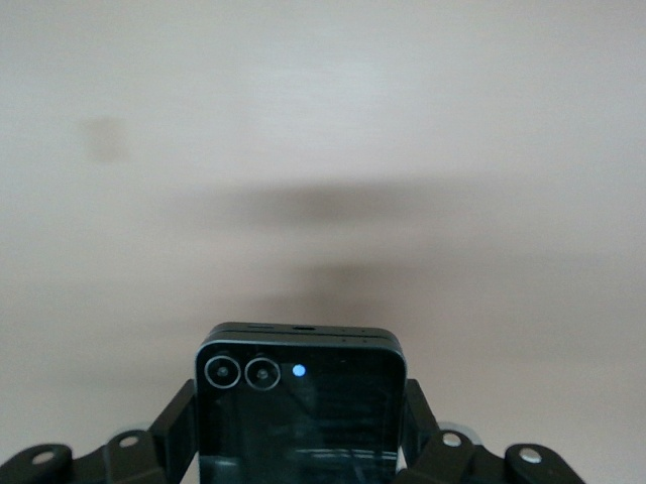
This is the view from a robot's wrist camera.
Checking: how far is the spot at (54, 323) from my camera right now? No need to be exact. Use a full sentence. In this image, the depth of the spot at (54, 323) is roughly 31 cm.
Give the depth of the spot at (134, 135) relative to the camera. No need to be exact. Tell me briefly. The spot at (134, 135) is at a depth of 28 cm.
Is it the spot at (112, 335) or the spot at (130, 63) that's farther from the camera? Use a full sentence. Of the pair the spot at (112, 335) and the spot at (130, 63), the one farther out is the spot at (112, 335).
